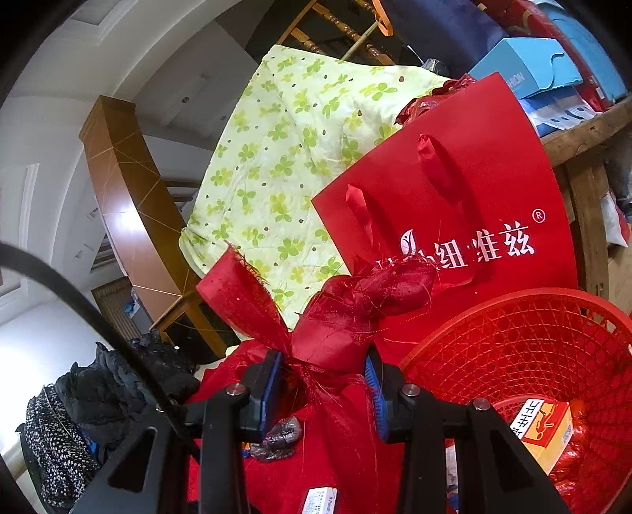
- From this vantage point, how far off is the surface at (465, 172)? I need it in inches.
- ~7.4 in
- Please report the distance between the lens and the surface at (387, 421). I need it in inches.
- ~2.6 in
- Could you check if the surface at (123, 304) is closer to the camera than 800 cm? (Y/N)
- Y
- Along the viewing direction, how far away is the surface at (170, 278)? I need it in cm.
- ~111.2 cm
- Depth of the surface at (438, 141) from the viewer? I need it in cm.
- ~18.9 cm
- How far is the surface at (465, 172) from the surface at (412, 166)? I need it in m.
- ~0.060 m
